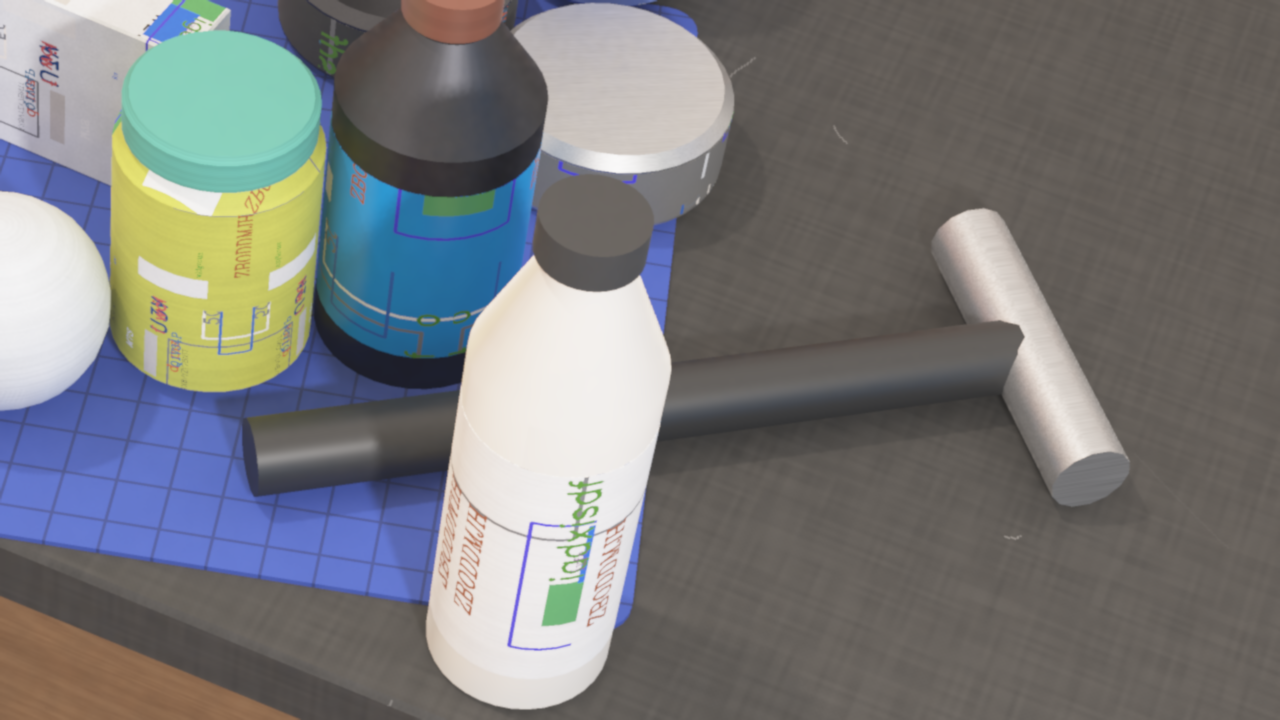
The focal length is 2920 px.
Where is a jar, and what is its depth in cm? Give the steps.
Location: (215, 210)
Edge pixels: (212, 391), (221, 31)
Apparent size = √((221 - 212)² + (391 - 31)²) = 360 px
Physical size ≈ 11.4 cm
Distance = focal length · physical size / apparent size = 2920 · 11.4 / 360 = 92.5 cm
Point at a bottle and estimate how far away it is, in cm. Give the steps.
Location: (551, 455)
Edge pixels: (456, 425), (651, 457)
Apparent size = √((651 - 456)² + (457 - 425)²) = 198 px
Physical size ≈ 5.4 cm
Distance = focal length · physical size / apparent size = 2920 · 5.4 / 198 = 79.6 cm
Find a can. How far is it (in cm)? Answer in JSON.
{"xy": [629, 103], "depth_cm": 99.2}
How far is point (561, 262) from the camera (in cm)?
74.3
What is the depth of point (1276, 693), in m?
0.91
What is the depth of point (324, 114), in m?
1.02
